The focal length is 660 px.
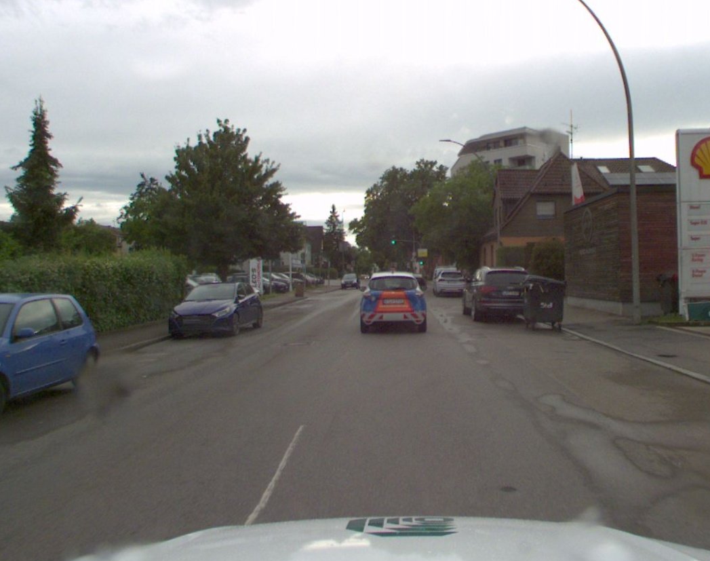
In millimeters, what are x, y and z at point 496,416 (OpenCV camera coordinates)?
(1497, 1406, 6828)

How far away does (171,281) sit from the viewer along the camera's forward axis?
75.1ft

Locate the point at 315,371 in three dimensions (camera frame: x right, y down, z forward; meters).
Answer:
(-0.60, 1.42, 10.56)

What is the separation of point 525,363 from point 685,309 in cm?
831

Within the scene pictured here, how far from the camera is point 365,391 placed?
8.66 meters

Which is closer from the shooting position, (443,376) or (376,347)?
(443,376)

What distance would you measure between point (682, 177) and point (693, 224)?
4.10 ft

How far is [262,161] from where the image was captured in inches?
1270

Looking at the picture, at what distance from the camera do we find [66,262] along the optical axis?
54.3 ft

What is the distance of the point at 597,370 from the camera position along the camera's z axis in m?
10.3

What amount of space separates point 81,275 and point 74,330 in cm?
767

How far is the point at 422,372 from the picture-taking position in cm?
1014

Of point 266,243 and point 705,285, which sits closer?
point 705,285

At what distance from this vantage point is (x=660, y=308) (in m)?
19.6

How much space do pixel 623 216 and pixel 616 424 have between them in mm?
14722

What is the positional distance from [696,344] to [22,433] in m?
12.0

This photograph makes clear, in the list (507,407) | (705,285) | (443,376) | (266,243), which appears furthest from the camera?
(266,243)

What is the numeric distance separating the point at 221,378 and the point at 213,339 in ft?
22.0

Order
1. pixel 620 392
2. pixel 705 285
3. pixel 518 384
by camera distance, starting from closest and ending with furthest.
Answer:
pixel 620 392 < pixel 518 384 < pixel 705 285

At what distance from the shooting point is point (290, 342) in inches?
619

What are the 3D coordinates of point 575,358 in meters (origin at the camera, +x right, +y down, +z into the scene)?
(3.99, 1.38, 11.65)

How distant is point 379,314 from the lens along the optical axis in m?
16.1

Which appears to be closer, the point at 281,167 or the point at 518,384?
the point at 518,384
